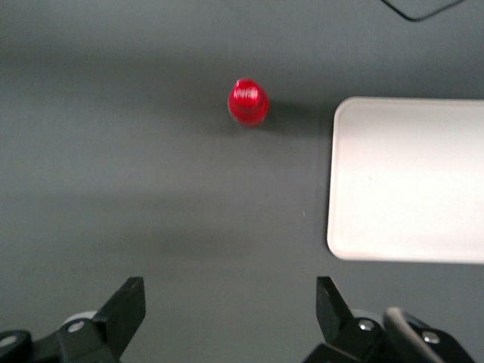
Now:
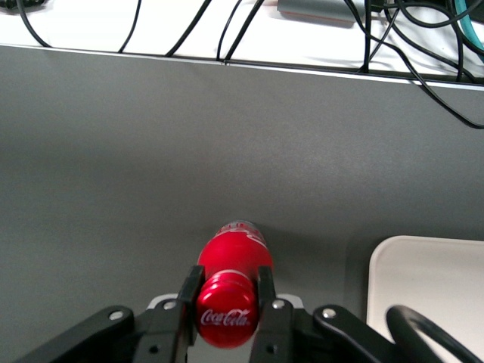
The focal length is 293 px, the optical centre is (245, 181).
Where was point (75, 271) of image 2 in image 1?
[147, 132]
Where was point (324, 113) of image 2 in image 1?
[303, 17]
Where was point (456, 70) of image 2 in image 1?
out of view
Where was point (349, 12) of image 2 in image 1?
out of view
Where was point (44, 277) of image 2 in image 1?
[130, 137]
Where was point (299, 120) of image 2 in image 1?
[286, 24]
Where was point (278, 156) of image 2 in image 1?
[272, 50]
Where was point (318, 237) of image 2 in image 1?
[299, 103]
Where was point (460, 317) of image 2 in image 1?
[391, 151]
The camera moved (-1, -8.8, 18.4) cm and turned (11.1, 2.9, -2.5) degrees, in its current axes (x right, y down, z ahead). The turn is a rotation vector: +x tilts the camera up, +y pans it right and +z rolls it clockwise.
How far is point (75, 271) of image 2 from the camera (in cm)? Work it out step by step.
Same point in image 1: (147, 132)
Lens distortion: small
Without the rotation = (147, 132) rotated by (-11.1, -2.9, 2.5) degrees = (133, 184)
Disparity in y = 184 - 271 = -87 px
Pixels from centre = 184 - 181 = 3 px
Depth = (focal length · move down - pixels from centre · move ahead) / disparity = (293 · (-8.8) - 3 · 18.4) / (-87) = (-2578.4 - 55.2) / (-87) = -2633.6 / (-87) = 30.3 cm
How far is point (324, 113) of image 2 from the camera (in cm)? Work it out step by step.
Same point in image 1: (303, 17)
Lens distortion: small
Without the rotation = (303, 17) rotated by (-11.1, -2.9, 2.5) degrees = (289, 88)
Disparity in x = 289 - 324 = -35 px
Pixels from centre = 289 - 245 = 44 px
Depth = (focal length · move right - pixels from centre · move ahead) / disparity = (293 · (-1) - 44 · 18.4) / (-35) = (-293 - 809.6) / (-35) = -1102.6 / (-35) = 31.5 cm
